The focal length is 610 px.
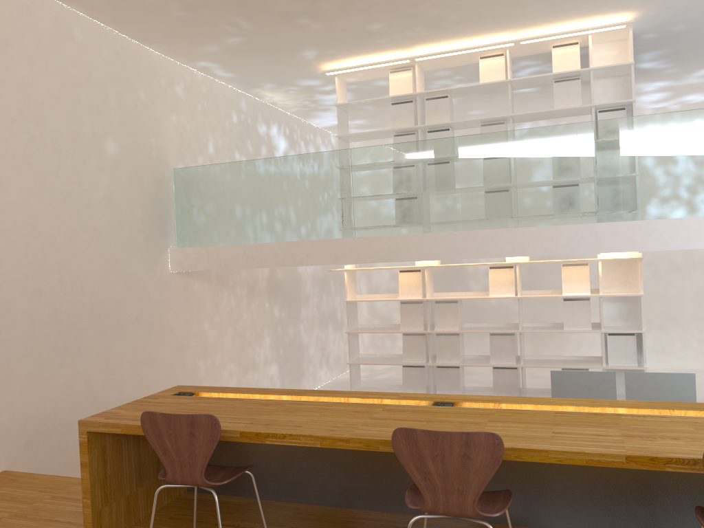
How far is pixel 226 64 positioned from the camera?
20.2ft

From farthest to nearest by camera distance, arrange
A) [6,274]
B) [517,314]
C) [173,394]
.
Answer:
[517,314] > [6,274] > [173,394]

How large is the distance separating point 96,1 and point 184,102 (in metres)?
1.50

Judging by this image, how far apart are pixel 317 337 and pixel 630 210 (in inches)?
210

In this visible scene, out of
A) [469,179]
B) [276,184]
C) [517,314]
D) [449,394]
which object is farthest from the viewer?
[517,314]

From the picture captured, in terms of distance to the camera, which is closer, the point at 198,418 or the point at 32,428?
the point at 198,418

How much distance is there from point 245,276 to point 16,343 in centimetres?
312

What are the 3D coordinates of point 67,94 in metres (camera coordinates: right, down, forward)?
(-2.18, -1.30, 4.68)

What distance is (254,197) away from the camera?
5.56 m

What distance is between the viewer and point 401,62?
20.0 ft

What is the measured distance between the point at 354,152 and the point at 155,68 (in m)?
2.10

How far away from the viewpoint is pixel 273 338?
7.67 m

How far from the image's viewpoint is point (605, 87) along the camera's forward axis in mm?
5799

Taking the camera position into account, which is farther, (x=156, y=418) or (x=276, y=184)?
(x=276, y=184)

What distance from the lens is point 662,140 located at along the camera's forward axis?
4.40 metres

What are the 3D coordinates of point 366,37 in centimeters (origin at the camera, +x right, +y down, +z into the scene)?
(13, -208, 559)

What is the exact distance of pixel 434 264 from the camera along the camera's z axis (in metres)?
6.16

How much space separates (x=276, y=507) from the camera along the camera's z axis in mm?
3217

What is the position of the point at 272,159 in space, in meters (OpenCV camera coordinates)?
(-0.71, -0.94, 5.48)

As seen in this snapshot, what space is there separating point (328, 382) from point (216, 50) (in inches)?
206

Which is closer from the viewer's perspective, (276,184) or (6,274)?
(6,274)

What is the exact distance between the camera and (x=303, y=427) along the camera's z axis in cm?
253

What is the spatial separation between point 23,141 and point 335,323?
5985mm
